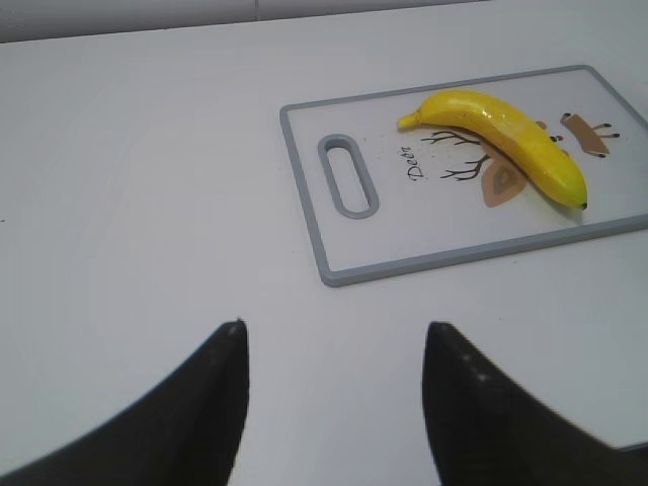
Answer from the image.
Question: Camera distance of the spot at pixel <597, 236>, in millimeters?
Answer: The depth is 427 mm.

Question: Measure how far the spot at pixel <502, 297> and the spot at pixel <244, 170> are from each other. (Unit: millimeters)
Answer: They're about 256 mm apart.

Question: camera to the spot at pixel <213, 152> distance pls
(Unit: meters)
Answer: I'd estimate 0.489 m.

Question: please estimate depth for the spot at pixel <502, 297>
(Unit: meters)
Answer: 0.389 m, roughly.

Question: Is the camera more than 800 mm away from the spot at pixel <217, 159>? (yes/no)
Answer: No

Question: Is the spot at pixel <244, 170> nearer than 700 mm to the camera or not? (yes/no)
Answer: Yes

